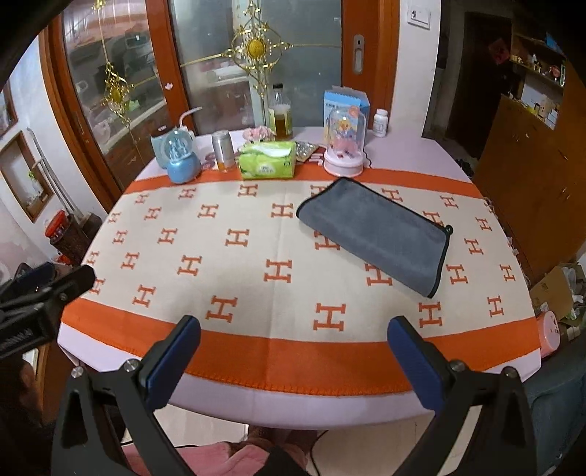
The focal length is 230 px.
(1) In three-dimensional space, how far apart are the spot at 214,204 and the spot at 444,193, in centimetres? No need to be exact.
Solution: around 61 centimetres
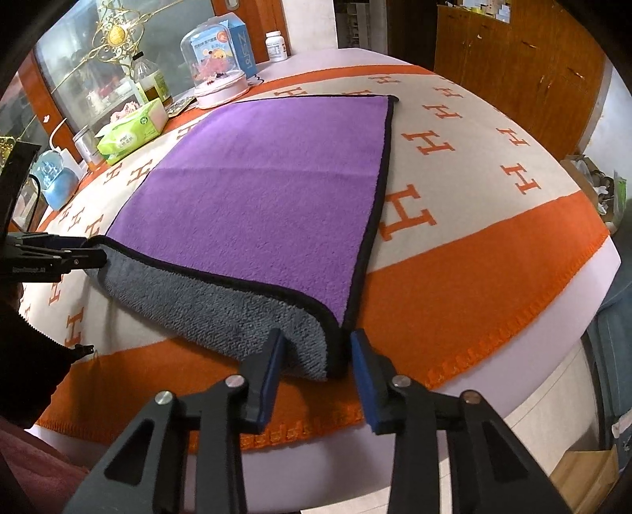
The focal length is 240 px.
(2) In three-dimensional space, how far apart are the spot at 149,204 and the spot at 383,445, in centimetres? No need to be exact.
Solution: around 30 centimetres
